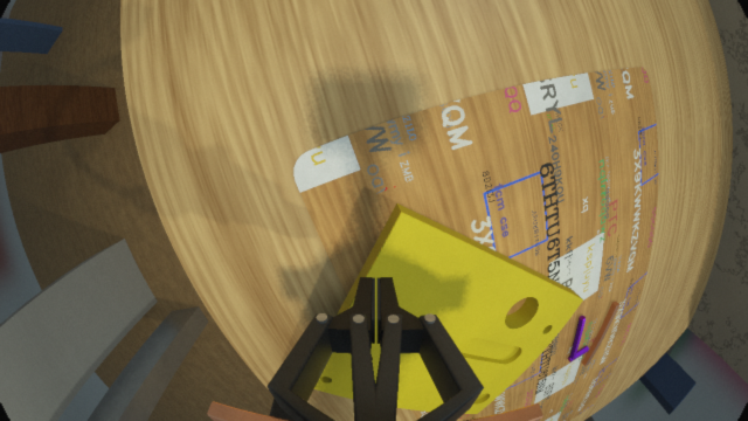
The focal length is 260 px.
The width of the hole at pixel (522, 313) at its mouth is 32 mm.
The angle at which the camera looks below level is 73°.
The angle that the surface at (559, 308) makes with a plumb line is 90°.
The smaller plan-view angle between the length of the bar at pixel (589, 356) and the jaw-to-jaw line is 89°.
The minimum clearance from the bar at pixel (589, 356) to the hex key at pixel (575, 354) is 14 mm.
